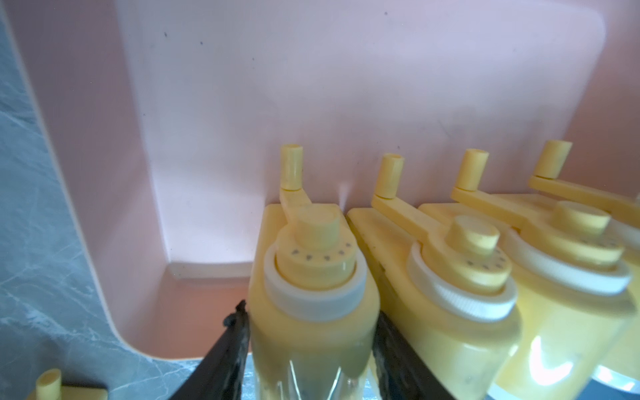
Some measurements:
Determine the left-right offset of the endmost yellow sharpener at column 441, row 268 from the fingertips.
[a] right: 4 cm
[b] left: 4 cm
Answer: [a]
